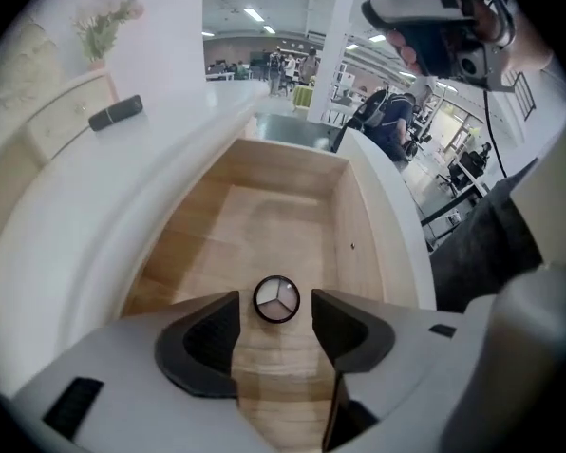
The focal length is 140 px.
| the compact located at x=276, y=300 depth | 0.14 meters |
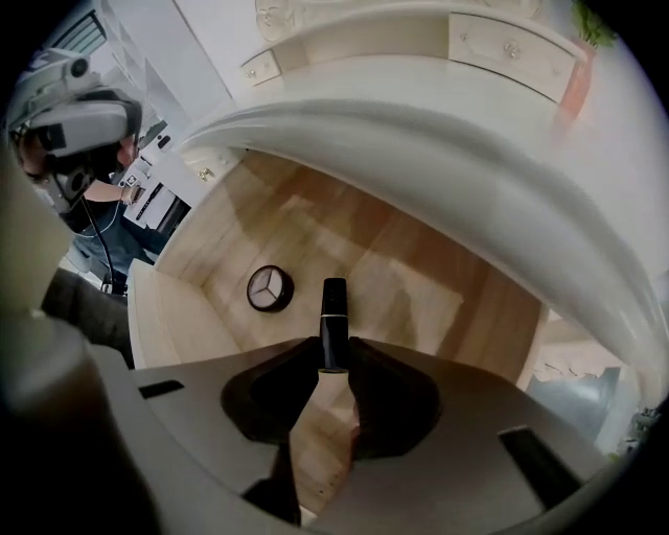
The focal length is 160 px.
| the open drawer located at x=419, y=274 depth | 0.14 meters |
